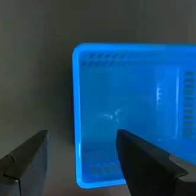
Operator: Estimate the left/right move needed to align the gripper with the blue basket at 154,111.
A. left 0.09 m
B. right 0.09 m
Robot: B
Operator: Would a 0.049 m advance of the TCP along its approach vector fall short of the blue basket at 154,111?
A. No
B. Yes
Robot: B
